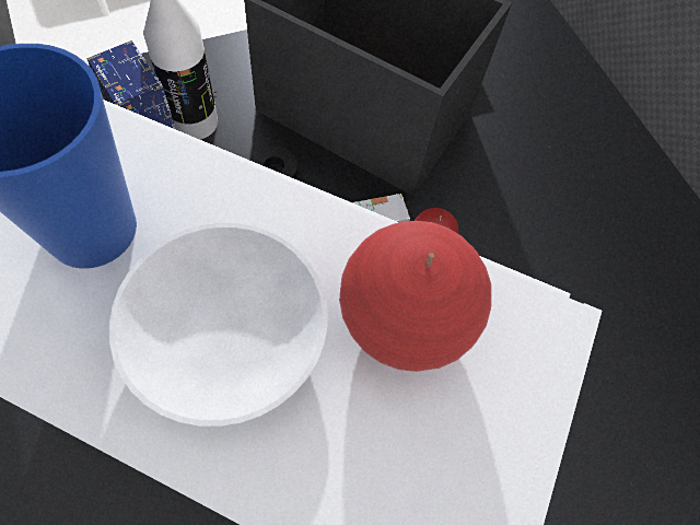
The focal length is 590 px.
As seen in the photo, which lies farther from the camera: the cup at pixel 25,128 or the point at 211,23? The point at 211,23
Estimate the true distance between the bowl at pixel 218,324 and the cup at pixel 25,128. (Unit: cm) Approx. 15.3 cm
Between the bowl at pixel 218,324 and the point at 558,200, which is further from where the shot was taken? The point at 558,200
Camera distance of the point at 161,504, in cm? Approx. 69.0 cm
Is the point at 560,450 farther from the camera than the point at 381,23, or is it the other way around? The point at 381,23
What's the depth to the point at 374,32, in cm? Approx. 95.8 cm
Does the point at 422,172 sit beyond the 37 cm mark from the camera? Yes
